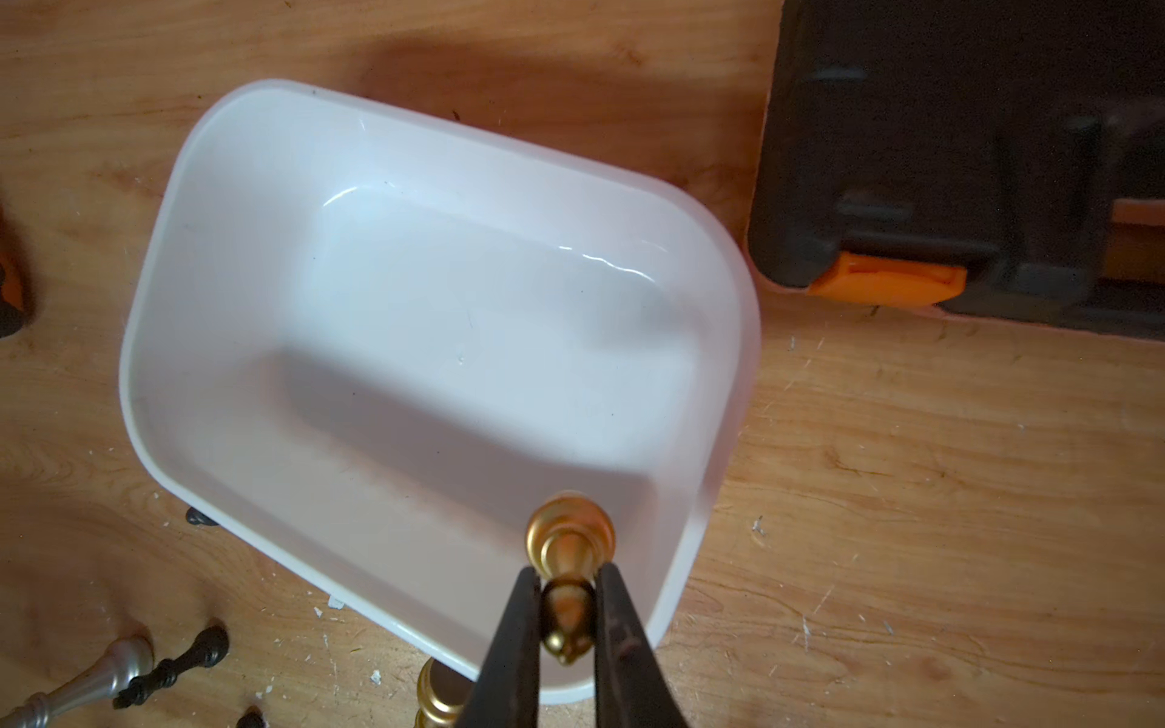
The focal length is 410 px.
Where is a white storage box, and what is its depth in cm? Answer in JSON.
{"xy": [207, 379], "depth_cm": 20.5}
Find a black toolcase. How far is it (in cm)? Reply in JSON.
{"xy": [945, 127], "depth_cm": 12.0}
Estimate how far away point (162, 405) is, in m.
0.186
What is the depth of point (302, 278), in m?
0.236
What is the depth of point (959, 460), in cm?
16.3
